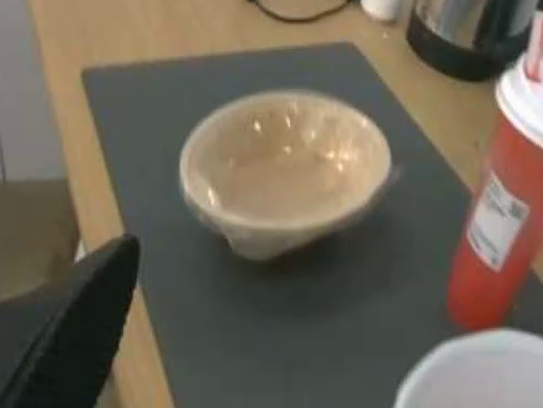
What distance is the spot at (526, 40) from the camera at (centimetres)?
74.1 centimetres
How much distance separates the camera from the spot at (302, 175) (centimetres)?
56.0 centimetres
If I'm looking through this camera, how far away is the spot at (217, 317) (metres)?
0.469 metres
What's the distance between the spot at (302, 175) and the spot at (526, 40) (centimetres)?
40.9 centimetres
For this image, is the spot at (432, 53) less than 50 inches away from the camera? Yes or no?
yes
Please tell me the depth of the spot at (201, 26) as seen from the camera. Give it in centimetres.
76.3 centimetres
